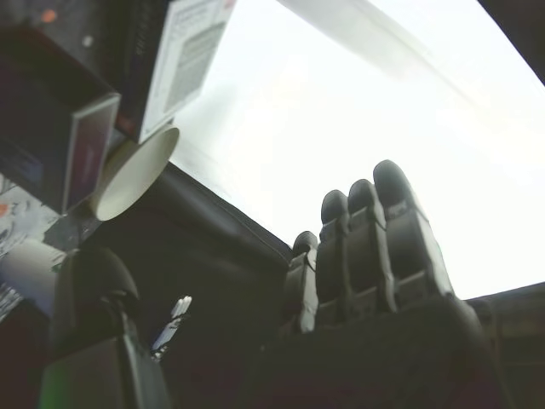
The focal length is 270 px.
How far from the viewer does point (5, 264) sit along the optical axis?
27.7 centimetres

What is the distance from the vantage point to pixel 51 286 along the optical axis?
0.27 meters
